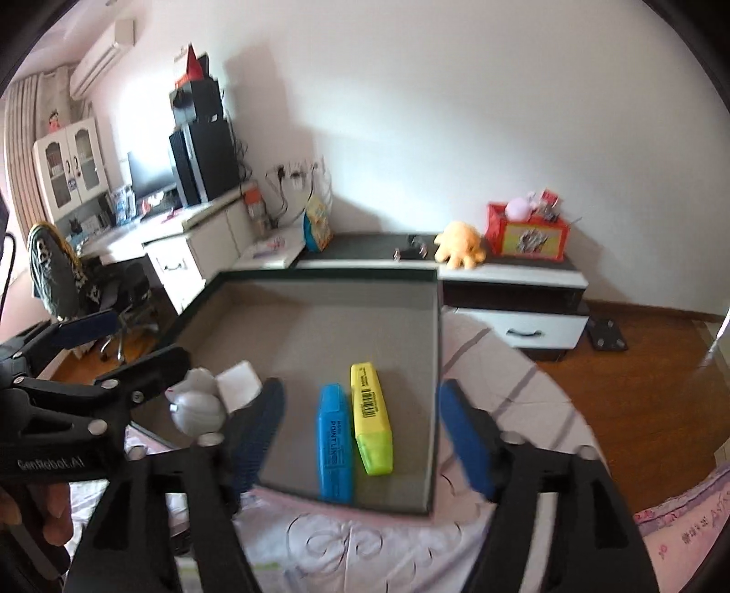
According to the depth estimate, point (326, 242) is 49.2 inches from the camera.
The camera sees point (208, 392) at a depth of 8.5 inches.
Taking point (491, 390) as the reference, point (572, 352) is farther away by 33.3 inches.
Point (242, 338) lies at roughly 12.4 inches from the camera.
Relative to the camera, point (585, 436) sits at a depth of 6.5 inches.
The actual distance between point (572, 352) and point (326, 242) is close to 51.4 inches.
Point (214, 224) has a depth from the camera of 39.7 inches.
